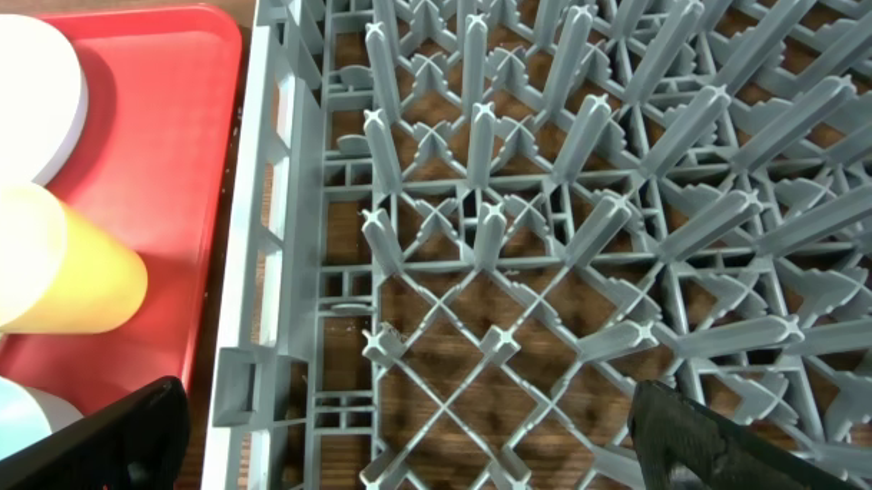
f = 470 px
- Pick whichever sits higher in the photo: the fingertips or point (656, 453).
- The fingertips
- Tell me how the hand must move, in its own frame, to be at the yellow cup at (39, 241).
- Left: 8.0 inches, then down: 1.5 inches, then forward: 6.0 inches
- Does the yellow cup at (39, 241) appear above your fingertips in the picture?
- Yep
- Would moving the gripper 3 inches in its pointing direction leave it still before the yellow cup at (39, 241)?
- Yep
